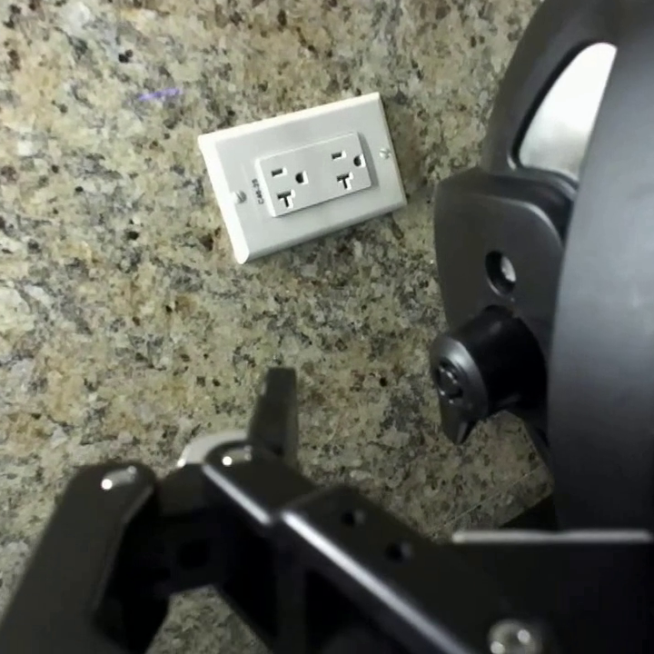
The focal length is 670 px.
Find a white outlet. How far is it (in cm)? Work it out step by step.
Location: (301, 166)
Opposite edges: (287, 115), (325, 233)
Span in pixels = √((325 - 287)² + (233 - 115)²) = 124 px
Real span ≈ 7.0 cm
Distance = focal length · real span / span in pixels = 670 · 7.0 / 124 = 37.8 cm
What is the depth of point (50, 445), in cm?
33.8
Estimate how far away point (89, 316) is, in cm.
34.3
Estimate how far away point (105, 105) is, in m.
0.34
